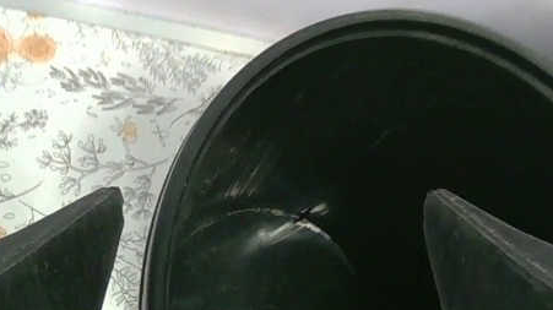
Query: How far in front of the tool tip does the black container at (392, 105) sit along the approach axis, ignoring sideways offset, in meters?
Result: 0.118 m
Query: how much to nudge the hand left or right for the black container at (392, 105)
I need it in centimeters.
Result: right: 6.3 cm
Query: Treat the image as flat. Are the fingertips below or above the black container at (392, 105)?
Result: below
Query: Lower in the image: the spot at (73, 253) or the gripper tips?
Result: the spot at (73, 253)
